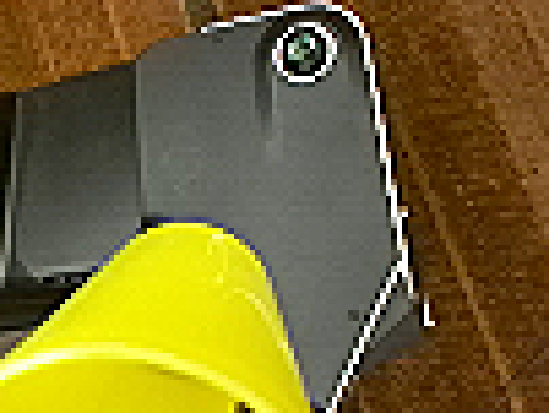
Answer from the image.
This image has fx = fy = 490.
How far off is the yellow bowl at pixel (149, 355) from whoever took this picture? Reply in plain English. The camera is 84mm from the yellow bowl at pixel (149, 355).
What is the distance between the camera and the spot at (144, 78)? Reply in plain English. Approximately 481mm.
Give me the depth of the spot at (312, 111). Reply in plain English. Depth: 442mm.
depth from camera for the spot at (19, 214)
Reply in plain English. I'd estimate 520mm.
Report the point-to-point distance between the spot at (144, 78) and the yellow bowl at pixel (149, 355). Reply in plain English. Around 440mm.
Which of the two, the spot at (78, 40) or the spot at (546, 252), is further from the camera? Reply in plain English. I'd go with the spot at (78, 40).
